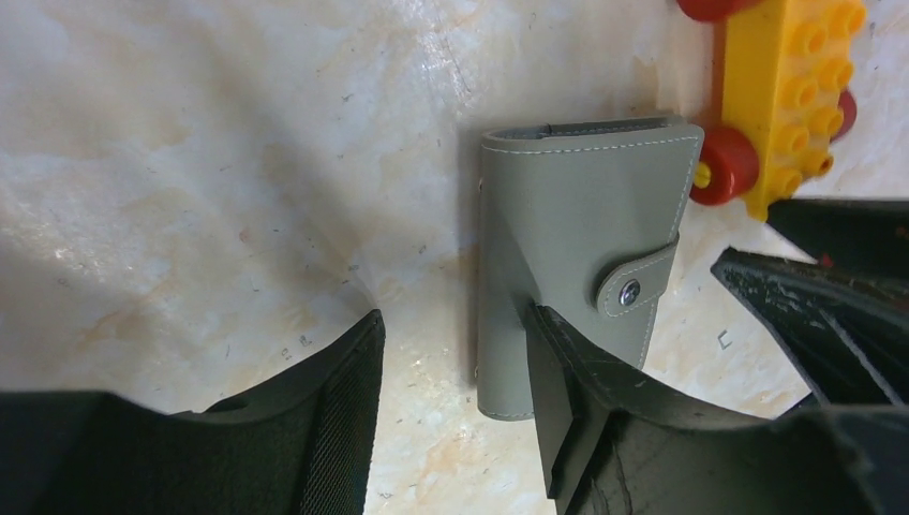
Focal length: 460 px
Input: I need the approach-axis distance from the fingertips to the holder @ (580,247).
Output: 1.5 centimetres.
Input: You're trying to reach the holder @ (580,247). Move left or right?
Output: Right.
